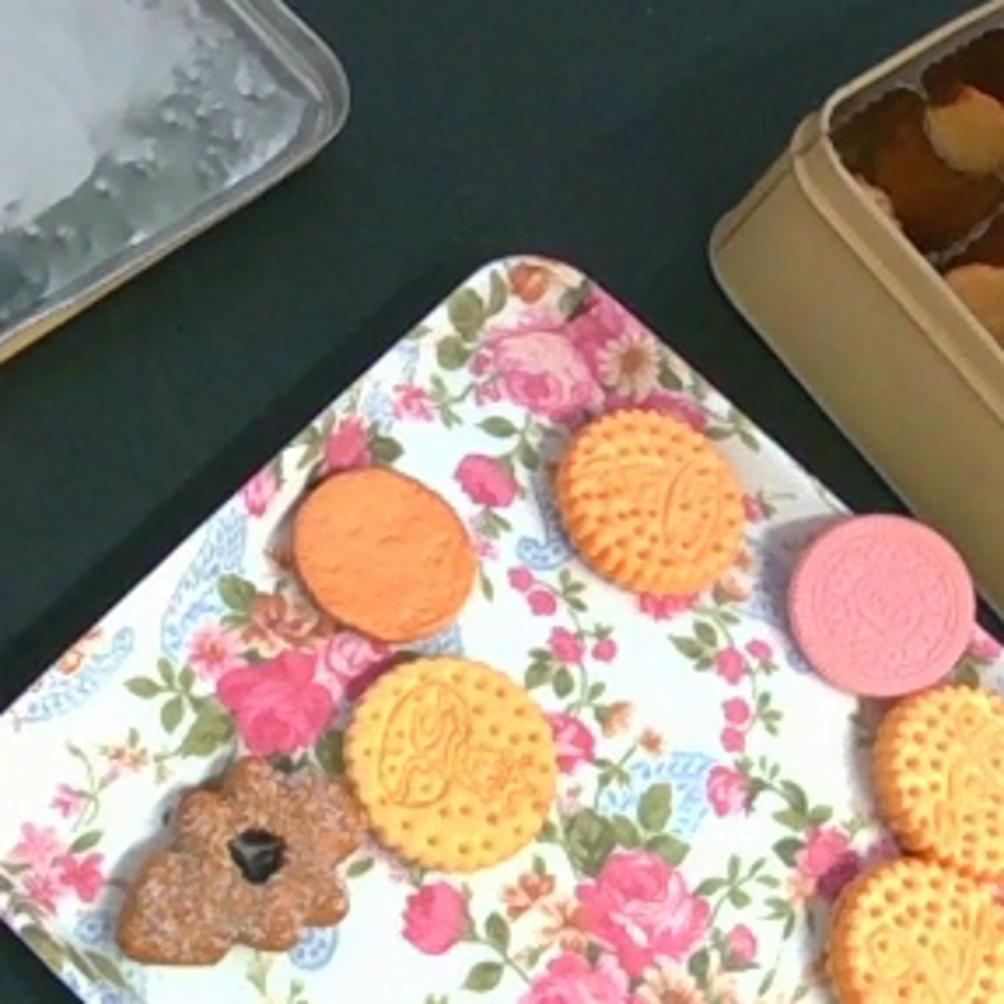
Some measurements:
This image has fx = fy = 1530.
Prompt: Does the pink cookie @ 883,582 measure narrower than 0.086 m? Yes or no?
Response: yes

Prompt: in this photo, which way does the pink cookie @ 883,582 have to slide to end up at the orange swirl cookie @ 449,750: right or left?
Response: left

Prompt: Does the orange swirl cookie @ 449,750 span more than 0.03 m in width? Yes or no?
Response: yes

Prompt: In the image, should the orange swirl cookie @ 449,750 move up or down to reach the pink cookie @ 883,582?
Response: up

